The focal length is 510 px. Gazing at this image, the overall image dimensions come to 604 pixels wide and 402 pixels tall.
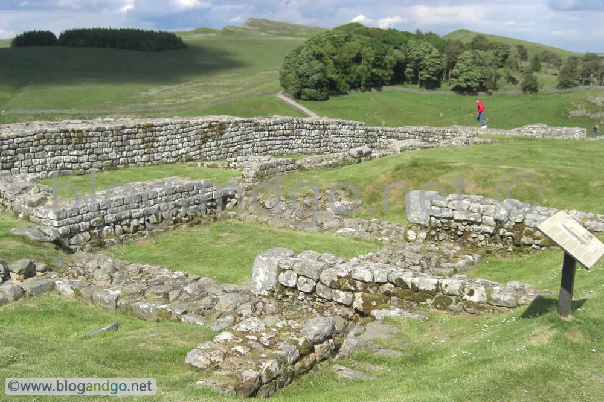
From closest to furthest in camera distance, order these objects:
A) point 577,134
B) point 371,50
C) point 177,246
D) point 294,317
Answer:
point 294,317
point 177,246
point 577,134
point 371,50

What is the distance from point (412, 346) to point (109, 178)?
16.1 metres

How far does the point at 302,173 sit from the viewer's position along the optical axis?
920 inches

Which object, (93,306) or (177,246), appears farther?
(177,246)

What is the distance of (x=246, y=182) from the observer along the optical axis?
21.0 metres

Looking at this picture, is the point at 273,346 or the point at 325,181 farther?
the point at 325,181

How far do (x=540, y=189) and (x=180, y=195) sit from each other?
12.7 meters

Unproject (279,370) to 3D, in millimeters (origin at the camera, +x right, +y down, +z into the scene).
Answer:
(-329, 2467, 7336)

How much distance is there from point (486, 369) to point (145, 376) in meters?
4.68

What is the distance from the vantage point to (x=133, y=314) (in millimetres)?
10344

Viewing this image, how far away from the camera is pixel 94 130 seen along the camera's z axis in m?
22.3

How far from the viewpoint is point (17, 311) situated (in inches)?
381

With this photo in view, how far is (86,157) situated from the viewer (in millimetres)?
22125

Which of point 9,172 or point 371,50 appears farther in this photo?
point 371,50

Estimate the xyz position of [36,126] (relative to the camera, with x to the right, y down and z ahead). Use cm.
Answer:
(-1159, -326, 2208)

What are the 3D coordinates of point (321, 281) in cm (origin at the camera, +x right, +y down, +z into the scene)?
(40, 169, 1059)

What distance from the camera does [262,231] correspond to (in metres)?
17.0

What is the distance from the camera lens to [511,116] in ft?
187

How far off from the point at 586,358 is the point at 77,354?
7.12 meters

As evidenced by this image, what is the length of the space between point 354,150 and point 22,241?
17446 mm

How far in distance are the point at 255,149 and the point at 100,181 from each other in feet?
35.2

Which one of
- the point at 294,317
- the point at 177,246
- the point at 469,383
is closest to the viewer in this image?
the point at 469,383

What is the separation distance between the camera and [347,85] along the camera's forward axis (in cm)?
7156
